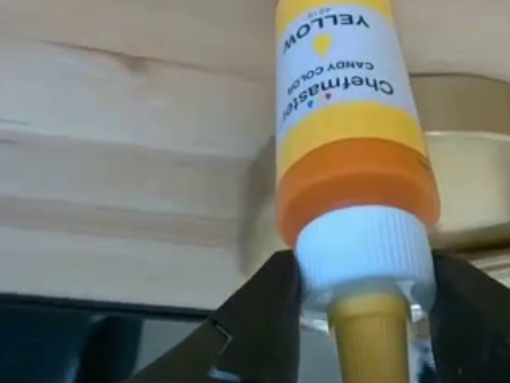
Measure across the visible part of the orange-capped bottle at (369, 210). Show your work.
Actual span ≈ 3.3 cm
Opposite edges: (277, 210), (438, 210)
Apparent span = 438 − 277 = 161 px
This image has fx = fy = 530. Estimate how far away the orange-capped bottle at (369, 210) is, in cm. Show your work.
Depth = focal length × actual span ÷ apparent span = 530 × 3.3 ÷ 161 = 10.9 cm
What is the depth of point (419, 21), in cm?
17.0
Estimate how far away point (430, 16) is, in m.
0.168
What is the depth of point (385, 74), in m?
0.121
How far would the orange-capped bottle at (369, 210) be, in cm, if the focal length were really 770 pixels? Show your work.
Depth = focal length × actual span ÷ apparent span = 770 × 3.3 ÷ 161 = 15.8 cm
